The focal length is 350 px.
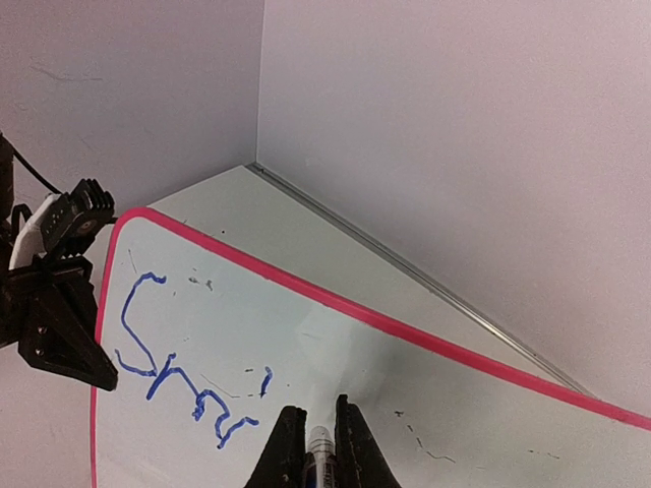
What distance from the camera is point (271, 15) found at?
55.6 centimetres

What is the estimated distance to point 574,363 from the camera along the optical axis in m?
0.43

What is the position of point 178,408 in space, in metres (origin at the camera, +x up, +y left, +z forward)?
(-0.096, 0.082, 0.181)

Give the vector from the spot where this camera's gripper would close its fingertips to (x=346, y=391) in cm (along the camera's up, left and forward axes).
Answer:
(-1.6, -1.1, 5.7)

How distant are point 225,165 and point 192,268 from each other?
1.959 ft

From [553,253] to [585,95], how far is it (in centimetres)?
21.2

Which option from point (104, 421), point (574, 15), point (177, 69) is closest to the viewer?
point (104, 421)

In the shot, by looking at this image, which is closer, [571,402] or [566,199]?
[571,402]

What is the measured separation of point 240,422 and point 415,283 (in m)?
0.43

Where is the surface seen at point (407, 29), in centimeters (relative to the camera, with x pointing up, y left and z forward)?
(29.5, -12.2, 40.6)

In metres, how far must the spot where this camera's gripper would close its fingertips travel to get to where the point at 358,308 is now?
0.06

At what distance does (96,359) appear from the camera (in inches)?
7.41

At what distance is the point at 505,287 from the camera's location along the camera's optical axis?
476 millimetres

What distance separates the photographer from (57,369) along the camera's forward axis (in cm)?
18.9

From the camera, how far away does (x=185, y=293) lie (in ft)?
0.57

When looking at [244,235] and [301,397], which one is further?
[244,235]

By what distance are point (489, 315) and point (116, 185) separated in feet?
2.22

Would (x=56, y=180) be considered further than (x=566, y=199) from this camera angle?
Yes

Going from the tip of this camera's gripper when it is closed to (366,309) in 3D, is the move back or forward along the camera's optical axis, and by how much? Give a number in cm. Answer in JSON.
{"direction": "forward", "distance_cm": 5.5}

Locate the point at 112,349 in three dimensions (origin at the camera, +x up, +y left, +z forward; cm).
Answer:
(-6.7, 13.4, 19.4)

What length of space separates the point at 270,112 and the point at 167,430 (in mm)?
632

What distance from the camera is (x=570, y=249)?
379 millimetres

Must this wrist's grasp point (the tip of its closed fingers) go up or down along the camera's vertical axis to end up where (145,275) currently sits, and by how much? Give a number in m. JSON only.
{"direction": "up", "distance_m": 0.035}

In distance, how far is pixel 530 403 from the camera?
12.8cm

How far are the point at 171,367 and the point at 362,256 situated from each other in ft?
1.41

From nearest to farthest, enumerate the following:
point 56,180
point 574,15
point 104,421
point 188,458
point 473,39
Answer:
point 188,458 < point 104,421 < point 574,15 < point 473,39 < point 56,180

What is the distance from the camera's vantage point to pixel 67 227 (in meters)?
0.17
